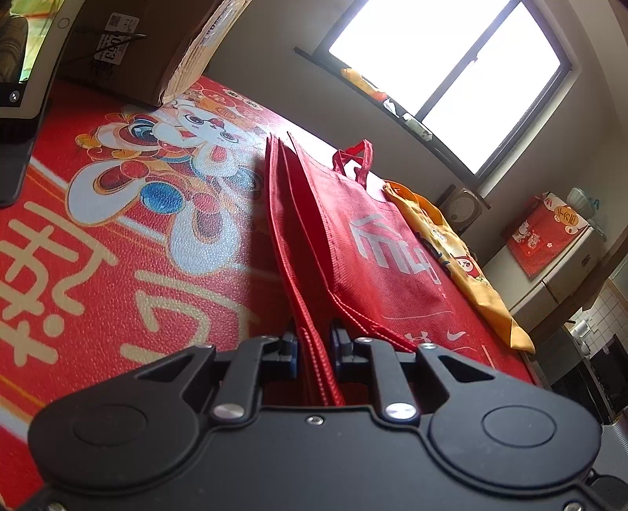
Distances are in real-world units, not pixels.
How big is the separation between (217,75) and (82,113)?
3.931 ft

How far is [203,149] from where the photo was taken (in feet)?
0.912

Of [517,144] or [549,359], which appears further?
[549,359]

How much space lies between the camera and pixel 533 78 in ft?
4.293

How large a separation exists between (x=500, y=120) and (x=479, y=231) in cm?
81.9

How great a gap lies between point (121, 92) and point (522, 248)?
2168 mm

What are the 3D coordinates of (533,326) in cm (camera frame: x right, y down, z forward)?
(161.5, 51.8, 166.7)

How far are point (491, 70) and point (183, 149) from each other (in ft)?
6.373

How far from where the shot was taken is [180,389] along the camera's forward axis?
0.067 metres

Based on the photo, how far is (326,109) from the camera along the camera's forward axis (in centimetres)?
131.7

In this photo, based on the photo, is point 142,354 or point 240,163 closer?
point 142,354

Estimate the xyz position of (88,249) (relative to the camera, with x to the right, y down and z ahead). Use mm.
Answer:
(-118, -4, 121)

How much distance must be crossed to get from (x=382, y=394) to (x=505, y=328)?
0.464 metres

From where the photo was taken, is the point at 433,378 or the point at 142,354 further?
the point at 142,354

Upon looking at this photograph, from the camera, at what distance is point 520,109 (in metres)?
1.470

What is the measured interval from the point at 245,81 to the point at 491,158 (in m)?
1.639

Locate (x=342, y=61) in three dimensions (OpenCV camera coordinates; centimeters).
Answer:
(14.5, -96.9, 122.8)

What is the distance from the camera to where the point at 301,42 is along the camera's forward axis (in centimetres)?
109.4

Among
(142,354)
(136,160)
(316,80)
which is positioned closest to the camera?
(142,354)

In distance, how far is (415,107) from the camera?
4.805ft

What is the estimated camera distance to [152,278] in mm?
138

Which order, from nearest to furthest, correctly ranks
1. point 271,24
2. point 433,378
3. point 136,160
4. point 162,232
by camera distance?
point 433,378 < point 162,232 < point 136,160 < point 271,24

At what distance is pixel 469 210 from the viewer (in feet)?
5.665
